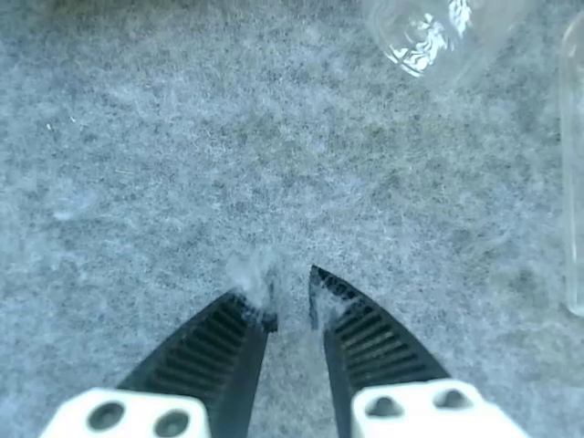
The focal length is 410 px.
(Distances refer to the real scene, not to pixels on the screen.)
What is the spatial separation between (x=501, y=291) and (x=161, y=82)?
0.130m

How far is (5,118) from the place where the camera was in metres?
0.140

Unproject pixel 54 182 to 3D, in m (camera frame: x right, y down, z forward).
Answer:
(-0.079, -0.013, 0.138)

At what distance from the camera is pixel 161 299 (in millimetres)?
134

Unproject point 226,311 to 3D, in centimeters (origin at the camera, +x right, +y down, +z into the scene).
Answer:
(-1.8, 2.5, 11.2)

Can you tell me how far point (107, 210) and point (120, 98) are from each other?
0.125ft

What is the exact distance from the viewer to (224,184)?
13.6cm

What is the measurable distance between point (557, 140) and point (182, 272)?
0.421 feet

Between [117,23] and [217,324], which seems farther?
[117,23]

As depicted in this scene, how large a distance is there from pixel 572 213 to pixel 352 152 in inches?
2.84

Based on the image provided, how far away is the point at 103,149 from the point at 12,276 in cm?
5.2

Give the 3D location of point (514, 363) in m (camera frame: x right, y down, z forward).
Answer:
(0.069, 0.045, 0.129)

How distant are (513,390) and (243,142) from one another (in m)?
0.116

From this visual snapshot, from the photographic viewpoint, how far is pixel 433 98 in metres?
0.135

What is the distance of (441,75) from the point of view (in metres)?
0.135

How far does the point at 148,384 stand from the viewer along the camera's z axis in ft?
0.280

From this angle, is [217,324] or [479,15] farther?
[479,15]

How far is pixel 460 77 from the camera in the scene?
0.135m

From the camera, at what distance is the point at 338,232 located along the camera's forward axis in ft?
0.438

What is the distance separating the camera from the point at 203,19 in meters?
0.140

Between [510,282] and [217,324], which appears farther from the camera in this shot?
[510,282]
